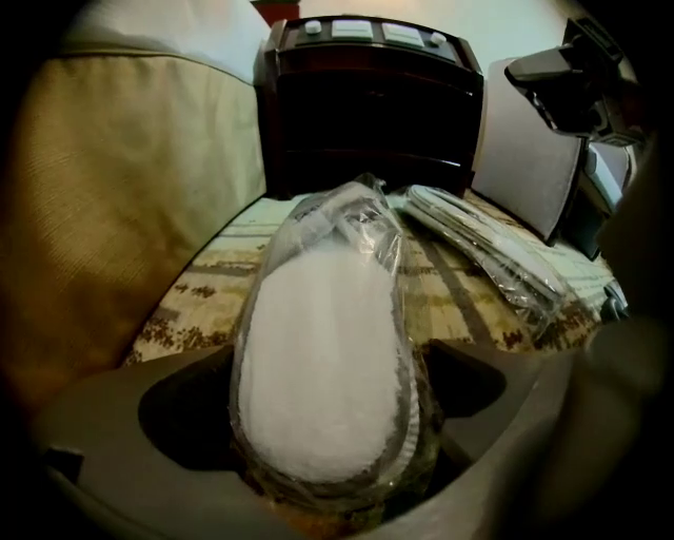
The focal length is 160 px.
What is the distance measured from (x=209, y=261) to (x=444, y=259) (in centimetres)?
32.5

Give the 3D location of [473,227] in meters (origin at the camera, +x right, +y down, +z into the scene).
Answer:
(0.180, -0.050, 0.160)

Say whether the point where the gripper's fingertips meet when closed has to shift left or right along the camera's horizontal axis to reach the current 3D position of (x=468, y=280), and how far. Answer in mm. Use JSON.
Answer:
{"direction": "right", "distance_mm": 157}

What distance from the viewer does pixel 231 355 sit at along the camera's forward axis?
7.5cm

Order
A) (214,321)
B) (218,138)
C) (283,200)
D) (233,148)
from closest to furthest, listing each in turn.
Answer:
(214,321) → (218,138) → (233,148) → (283,200)

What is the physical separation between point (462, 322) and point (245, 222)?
364 mm

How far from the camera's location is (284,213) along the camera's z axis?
1.045 feet

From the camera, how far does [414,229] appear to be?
256 mm

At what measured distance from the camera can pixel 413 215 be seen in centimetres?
24.1

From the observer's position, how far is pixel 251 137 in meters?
0.27

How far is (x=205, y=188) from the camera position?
188mm

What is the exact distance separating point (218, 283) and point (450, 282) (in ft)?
0.87

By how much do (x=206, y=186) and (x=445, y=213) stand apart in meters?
0.35

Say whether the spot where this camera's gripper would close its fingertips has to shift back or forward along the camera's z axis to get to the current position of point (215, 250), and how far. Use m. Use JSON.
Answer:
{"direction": "forward", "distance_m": 0.101}

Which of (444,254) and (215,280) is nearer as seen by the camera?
(215,280)

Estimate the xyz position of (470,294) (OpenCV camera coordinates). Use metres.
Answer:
(0.152, 0.031, 0.141)

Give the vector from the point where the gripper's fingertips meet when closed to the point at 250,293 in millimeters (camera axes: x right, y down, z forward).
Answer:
(-89, -26, 38)

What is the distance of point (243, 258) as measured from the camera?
0.20 metres

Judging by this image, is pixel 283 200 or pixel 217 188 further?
pixel 283 200

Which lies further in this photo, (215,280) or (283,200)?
(283,200)

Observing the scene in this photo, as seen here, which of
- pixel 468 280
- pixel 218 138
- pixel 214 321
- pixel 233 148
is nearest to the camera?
pixel 214 321

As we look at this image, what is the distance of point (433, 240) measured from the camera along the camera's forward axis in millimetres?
227

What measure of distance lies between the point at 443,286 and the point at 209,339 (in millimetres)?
234

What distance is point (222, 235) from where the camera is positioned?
0.24 metres

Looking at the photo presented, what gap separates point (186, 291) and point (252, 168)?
30.2 centimetres

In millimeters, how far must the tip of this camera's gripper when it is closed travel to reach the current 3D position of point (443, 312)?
99

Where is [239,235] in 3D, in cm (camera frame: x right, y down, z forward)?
(-15.4, -5.2, 24.4)
